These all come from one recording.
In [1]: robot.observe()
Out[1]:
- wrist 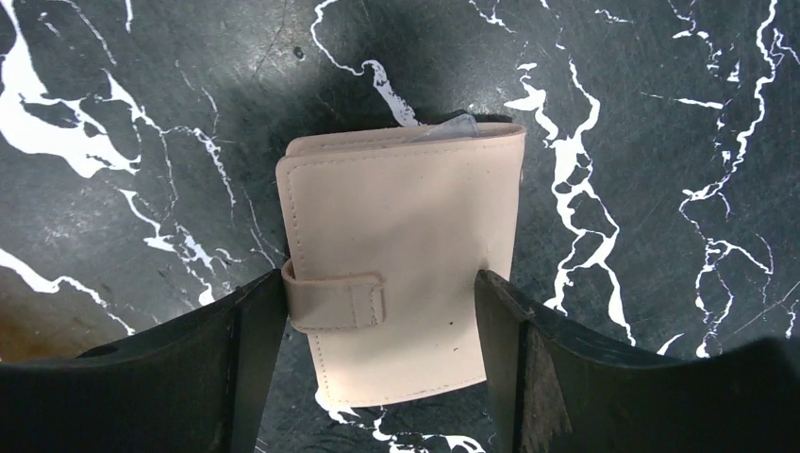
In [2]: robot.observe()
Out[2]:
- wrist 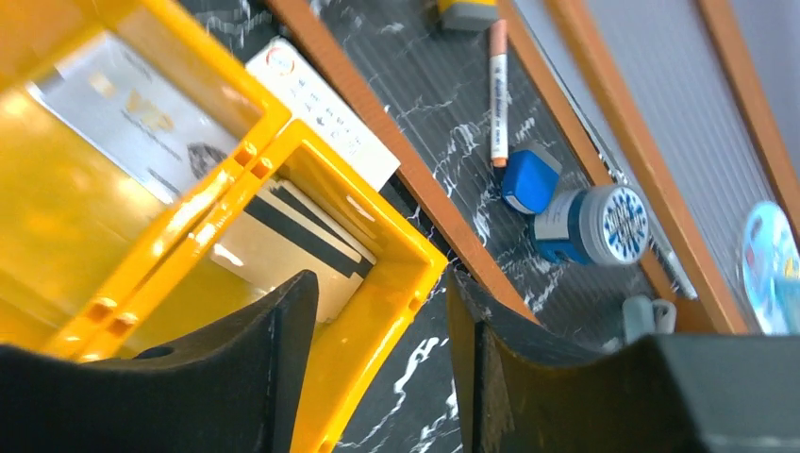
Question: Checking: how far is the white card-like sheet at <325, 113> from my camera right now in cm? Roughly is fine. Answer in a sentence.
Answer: It's roughly 26 cm from the lens.

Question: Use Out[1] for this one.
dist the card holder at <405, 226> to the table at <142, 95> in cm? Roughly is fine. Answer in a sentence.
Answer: I'd say 9 cm.

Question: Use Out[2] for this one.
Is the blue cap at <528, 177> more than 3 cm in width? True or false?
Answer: true

